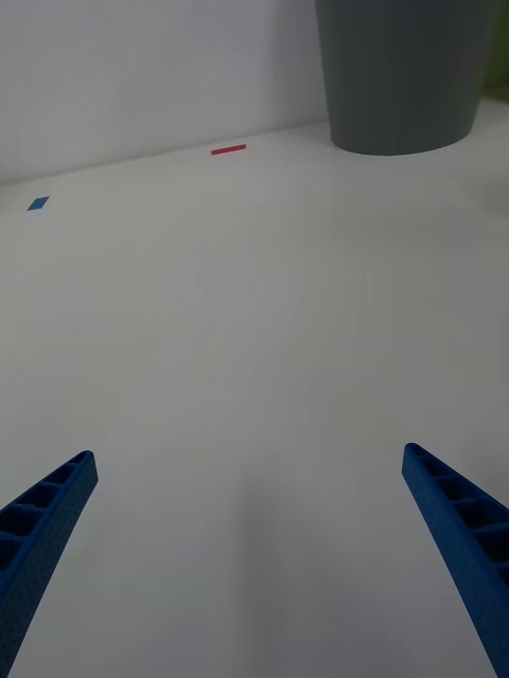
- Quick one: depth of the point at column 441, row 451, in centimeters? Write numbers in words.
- Nineteen centimetres.
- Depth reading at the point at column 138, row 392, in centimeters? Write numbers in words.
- Twenty-five centimetres.
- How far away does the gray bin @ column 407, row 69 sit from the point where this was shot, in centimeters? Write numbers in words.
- Thirty-eight centimetres.
